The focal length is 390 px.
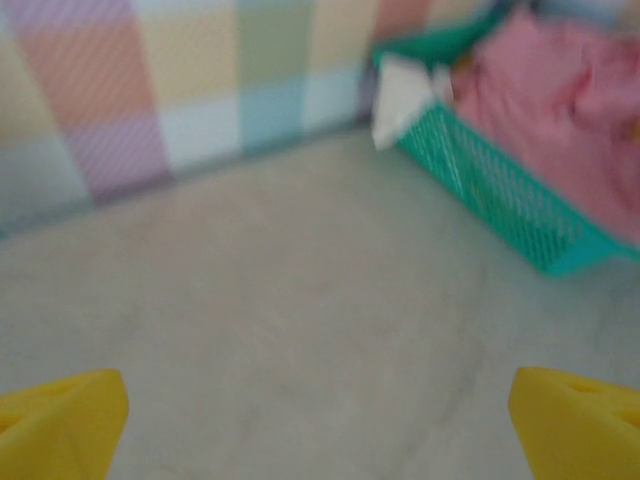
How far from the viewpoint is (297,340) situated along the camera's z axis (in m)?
0.343

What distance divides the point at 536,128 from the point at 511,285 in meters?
0.172

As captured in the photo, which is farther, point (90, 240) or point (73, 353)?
point (90, 240)

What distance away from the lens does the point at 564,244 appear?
37.7 cm

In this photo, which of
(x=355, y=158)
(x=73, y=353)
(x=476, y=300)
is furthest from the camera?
(x=355, y=158)

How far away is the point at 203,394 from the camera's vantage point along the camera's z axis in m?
0.306

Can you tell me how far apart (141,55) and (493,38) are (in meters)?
0.430

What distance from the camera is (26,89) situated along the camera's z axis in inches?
12.10

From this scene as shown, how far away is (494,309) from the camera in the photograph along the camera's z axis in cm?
38.9

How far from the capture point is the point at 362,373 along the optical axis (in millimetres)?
333

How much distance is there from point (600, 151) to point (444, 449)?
1.141 feet

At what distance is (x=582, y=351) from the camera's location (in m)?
0.374

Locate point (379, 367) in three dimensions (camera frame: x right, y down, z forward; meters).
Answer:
(0.056, 0.109, 0.338)

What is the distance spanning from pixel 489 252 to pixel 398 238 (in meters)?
0.104

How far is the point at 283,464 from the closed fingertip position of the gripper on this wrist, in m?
0.232

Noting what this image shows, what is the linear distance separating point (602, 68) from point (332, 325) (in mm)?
422

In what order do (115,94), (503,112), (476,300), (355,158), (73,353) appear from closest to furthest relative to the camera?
1. (73,353)
2. (115,94)
3. (476,300)
4. (503,112)
5. (355,158)

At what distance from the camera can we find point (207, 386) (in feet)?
1.016

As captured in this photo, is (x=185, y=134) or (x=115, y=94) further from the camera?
(x=185, y=134)

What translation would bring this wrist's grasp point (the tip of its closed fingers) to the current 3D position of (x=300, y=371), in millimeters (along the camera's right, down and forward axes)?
(-12, 73, 235)

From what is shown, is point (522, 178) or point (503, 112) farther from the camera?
point (503, 112)

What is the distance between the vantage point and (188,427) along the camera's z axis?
0.955 feet

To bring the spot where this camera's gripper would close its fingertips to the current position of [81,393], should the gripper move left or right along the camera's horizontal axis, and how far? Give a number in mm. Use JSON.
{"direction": "left", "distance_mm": 47}

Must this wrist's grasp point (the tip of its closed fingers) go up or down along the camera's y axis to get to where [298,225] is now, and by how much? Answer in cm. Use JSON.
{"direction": "up", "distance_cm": 5.2}

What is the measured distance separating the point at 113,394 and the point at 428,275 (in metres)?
0.354

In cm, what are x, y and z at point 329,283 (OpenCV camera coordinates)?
(1.5, 4.1, 38.2)

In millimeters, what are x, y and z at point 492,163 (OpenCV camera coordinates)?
(179, -78, 393)
